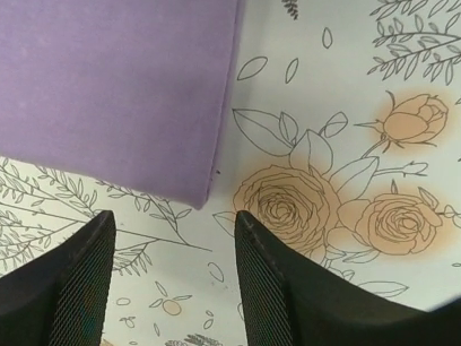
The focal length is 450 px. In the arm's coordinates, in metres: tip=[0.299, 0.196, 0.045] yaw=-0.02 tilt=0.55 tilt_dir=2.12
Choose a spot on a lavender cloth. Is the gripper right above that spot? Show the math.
Lavender cloth: pixel (50, 27)
Spot straight below the gripper: (198, 182)
Error right in the picture ~ -0.060 m
Error up in the picture ~ 0.057 m
Picture right, in the arm's axes = (cos(yaw), sin(yaw)) = (cos(-0.02), sin(-0.02)) = (1.000, -0.020)
Picture up, in the arm's axes = (-sin(yaw), cos(yaw)) = (0.020, 1.000)
Move = error right * picture right + error up * picture up = -0.060 * (1.000, -0.020) + 0.057 * (0.020, 1.000) = (-0.059, 0.058) m
Goal = tip + move = (0.299, 0.196) + (-0.059, 0.058) = (0.240, 0.254) m
Length of the move = sqrt((-0.059)**2 + 0.058**2) = 0.083 m
Lined up (within 0.02 m)? 0.083 >= 0.02, so no
